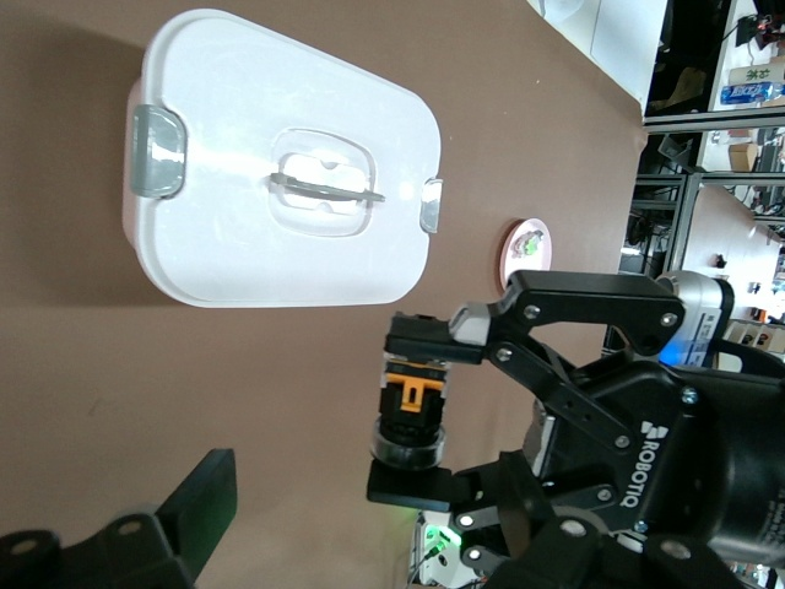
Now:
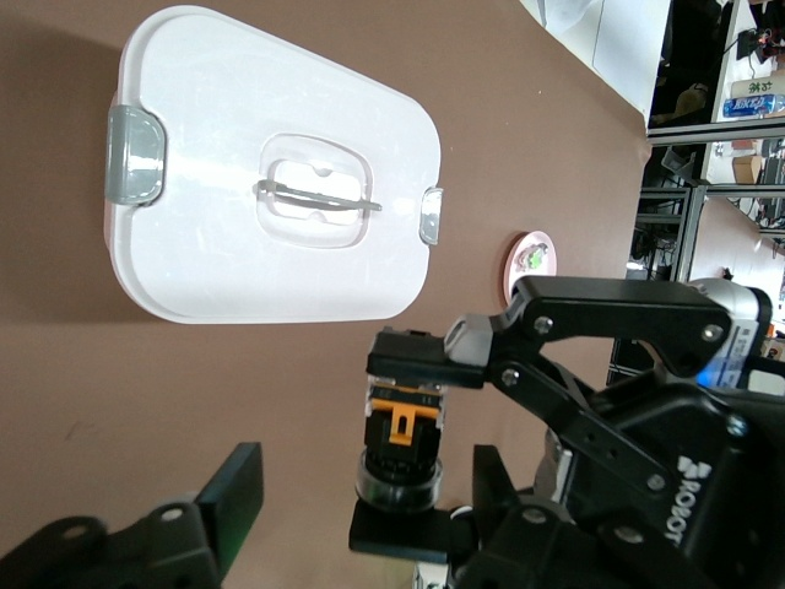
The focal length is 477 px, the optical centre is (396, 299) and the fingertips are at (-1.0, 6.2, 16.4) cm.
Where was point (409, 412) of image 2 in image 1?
[418, 384]
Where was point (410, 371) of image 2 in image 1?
[420, 349]
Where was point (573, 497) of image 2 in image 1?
[555, 455]
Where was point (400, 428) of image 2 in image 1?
[410, 398]
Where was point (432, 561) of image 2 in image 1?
[436, 510]
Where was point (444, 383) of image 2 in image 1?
[448, 360]
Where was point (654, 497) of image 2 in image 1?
[620, 454]
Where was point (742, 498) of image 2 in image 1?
[691, 454]
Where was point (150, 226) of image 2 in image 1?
[172, 217]
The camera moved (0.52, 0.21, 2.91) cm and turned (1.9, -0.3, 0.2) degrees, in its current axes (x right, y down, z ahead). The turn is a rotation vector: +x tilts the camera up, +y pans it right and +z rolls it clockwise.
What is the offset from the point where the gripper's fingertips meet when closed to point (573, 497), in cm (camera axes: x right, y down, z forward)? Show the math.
Match in image 1: (555, 455)
Lens distortion: small
Corrected for the turn = (555, 455) rotated by (-1.9, 0.3, -0.2) degrees = (560, 472)
Parallax in y = 472 − 497 = -25 px
Pixels from centre = 472 − 299 = 173 px
Depth = (focal length × move down − pixels from centre × move ahead) / parallax = (477 × 0.21 − 173 × 2.91) / (-25) = (100.17 − 503.43) / (-25) = -403.26 / (-25) = 16.1 cm
Right of the camera = (x − centre x) × depth / focal length = (573 − 396) × 16.1 / 477 = 6.0 cm
Down from the camera = (y − centre y) × depth / focal length = (497 − 299) × 16.1 / 477 = 6.7 cm
From the fingertips = (right, down, depth) − fingertips = (6.0, 6.7, 16.1) − (-1.0, 6.2, 16.4) = (7.0, 0.5, -0.3) cm
Between the fingers? no
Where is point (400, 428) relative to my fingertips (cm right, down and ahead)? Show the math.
Match in image 1: (410, 398)
Lens distortion: small, but the parallax is too slight for a reliable depth
Depth by eye ≈ 18.1 cm
Right of the camera = (x − centre x) × depth / focal length = (400 − 396) × 18.1 / 477 = 0.2 cm
Down from the camera = (y − centre y) × depth / focal length = (428 − 299) × 18.1 / 477 = 4.9 cm
From the fingertips = (right, down, depth) − fingertips = (0.2, 4.9, 18.1) − (-1.0, 6.2, 16.4) = (1.2, -1.3, 1.7) cm
Between the fingers? no
